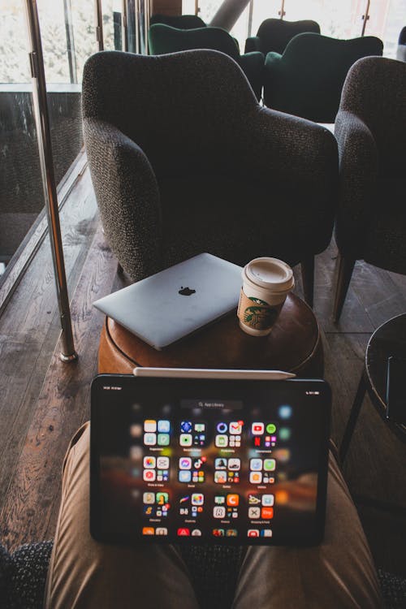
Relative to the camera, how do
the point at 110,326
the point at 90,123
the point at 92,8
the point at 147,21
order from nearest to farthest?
the point at 110,326 → the point at 90,123 → the point at 92,8 → the point at 147,21

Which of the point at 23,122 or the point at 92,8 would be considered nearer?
the point at 23,122

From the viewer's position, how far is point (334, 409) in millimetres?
1350

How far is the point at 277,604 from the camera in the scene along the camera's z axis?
0.56 m

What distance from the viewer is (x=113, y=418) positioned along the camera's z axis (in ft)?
1.95

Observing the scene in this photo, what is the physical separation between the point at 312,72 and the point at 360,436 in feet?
9.86

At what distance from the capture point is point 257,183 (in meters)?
1.78

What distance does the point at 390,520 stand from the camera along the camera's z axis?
42.1 inches

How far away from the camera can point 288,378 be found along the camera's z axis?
1.92 feet

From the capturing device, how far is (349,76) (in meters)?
1.86

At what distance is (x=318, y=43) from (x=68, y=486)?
3546 millimetres

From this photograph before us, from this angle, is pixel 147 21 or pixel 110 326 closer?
pixel 110 326

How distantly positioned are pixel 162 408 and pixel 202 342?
30cm

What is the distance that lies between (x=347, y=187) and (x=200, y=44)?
2428 millimetres

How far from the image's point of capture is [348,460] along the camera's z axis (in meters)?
1.22

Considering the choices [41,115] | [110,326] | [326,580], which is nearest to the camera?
[326,580]

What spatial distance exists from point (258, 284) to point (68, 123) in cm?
314

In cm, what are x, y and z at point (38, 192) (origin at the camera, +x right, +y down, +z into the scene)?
(-89, -61, 248)

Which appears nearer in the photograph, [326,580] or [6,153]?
[326,580]

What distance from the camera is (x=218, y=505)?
0.62m

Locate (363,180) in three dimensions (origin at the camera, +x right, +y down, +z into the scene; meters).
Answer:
(0.53, -0.41, 1.50)

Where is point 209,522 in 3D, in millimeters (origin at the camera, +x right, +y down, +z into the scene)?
(8, 296, 620)

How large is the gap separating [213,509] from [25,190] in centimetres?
227
